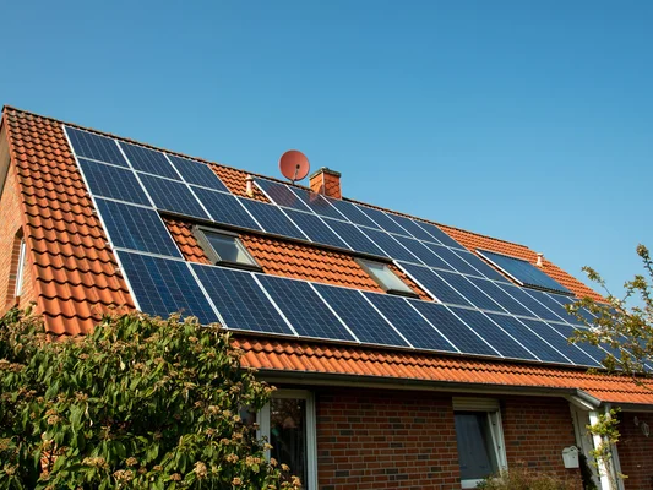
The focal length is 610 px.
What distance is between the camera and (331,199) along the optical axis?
14.8 metres

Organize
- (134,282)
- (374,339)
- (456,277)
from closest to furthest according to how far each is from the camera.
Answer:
(134,282) → (374,339) → (456,277)

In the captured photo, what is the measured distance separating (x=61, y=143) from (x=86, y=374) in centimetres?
750

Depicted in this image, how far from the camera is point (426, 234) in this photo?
14972mm

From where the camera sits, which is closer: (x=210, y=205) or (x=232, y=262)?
(x=232, y=262)

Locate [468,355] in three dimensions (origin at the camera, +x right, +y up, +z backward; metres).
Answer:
(2.19, -1.71, -9.40)

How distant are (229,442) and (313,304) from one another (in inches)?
165

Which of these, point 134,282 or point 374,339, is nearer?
point 134,282

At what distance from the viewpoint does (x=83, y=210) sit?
8.54 m

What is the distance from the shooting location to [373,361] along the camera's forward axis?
8.11 meters

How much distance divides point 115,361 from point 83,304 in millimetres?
2338

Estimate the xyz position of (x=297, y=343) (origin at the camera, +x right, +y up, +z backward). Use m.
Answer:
(-0.37, -1.25, -7.67)

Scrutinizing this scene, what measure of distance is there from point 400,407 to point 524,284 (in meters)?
7.20

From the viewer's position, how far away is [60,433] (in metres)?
3.99

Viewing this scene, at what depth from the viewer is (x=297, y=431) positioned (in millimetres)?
7607

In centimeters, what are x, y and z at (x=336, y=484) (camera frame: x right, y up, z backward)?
(12, -294, -746)

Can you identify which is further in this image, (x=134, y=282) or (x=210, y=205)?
(x=210, y=205)

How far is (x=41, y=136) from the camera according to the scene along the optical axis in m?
10.7

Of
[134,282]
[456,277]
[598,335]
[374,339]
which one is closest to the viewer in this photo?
[134,282]

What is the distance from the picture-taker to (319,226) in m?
11.9

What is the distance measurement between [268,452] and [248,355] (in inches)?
52.3

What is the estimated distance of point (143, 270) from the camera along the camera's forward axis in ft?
24.0

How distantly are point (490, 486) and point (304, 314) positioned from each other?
149 inches
